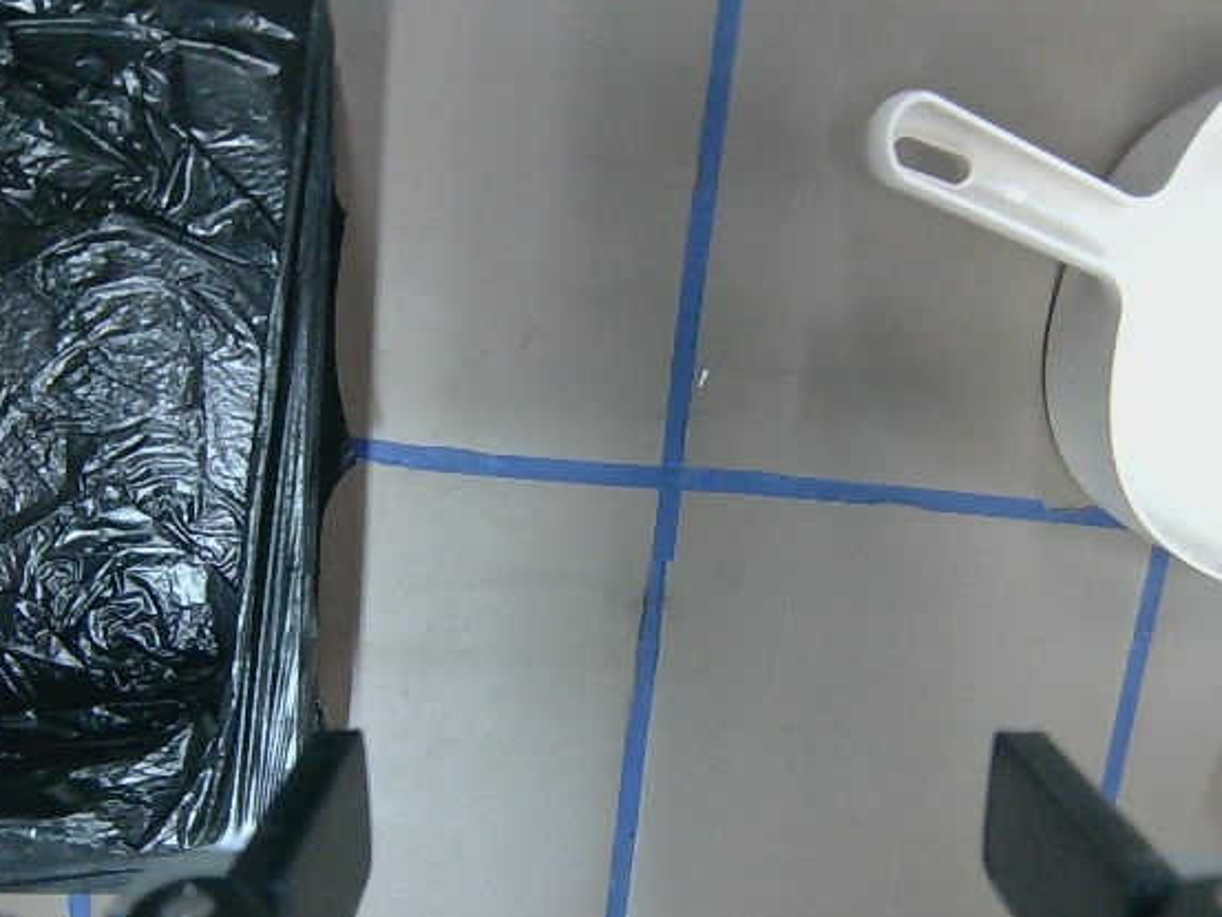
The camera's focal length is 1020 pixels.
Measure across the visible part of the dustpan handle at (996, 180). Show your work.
True span ≈ 3.1 cm
Edge pixels: (978, 224), (1016, 137)
Apparent span = √((1016 - 978)² + (224 - 137)²) = 95 px
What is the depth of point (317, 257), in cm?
38.0
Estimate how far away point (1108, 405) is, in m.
0.402
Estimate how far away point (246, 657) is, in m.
0.363
